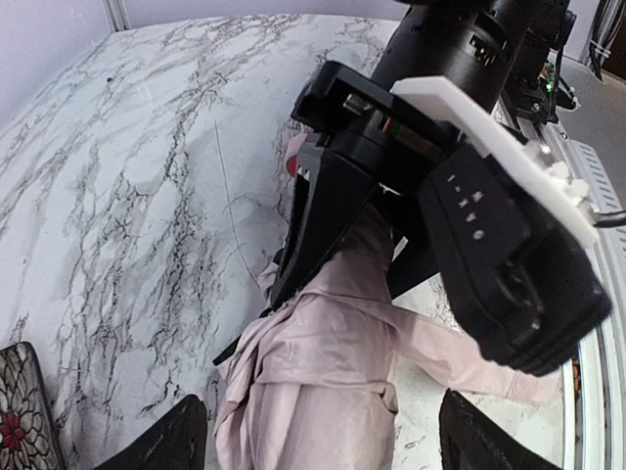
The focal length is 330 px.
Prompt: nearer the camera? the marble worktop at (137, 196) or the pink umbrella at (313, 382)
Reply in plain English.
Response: The pink umbrella is closest.

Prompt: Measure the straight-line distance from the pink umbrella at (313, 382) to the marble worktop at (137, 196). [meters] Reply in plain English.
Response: Somewhere around 0.227 m.

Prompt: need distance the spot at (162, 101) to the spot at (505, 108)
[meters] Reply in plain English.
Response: About 0.393 m apart.

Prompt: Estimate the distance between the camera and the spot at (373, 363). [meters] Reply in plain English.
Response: 0.101 m, roughly.

